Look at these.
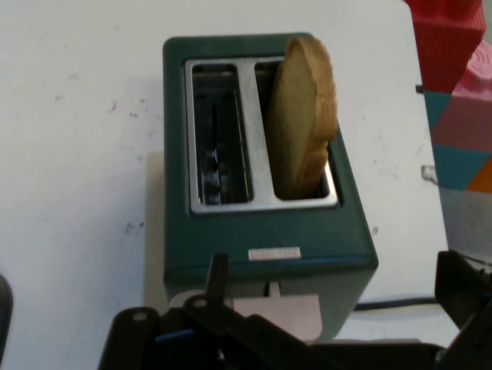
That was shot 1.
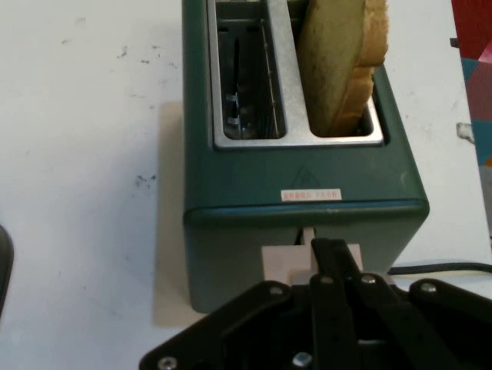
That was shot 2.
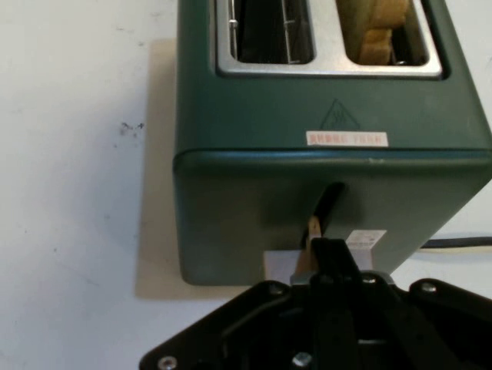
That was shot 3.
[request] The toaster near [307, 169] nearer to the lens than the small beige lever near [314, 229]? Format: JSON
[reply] {"answer": true}
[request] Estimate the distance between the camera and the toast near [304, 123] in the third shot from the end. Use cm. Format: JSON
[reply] {"answer_cm": 29.6}
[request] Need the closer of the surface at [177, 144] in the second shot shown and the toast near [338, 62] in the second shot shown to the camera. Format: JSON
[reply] {"answer": "toast near [338, 62] in the second shot shown"}
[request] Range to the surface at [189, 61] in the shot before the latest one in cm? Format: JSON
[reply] {"answer_cm": 29.0}
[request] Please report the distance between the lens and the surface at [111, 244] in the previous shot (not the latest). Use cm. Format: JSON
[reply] {"answer_cm": 38.7}
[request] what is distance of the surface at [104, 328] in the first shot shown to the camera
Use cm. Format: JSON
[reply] {"answer_cm": 40.1}
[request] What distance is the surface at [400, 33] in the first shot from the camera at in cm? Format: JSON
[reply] {"answer_cm": 63.4}
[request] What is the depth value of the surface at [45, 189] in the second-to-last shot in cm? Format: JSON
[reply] {"answer_cm": 41.2}
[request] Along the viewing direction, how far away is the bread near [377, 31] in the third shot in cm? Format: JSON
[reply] {"answer_cm": 21.8}
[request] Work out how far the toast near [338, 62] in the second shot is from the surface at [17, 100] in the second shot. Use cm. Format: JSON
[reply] {"answer_cm": 34.0}
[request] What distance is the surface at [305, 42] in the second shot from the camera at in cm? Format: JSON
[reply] {"answer_cm": 33.2}
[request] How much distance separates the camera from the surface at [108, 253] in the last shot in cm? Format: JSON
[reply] {"answer_cm": 30.9}
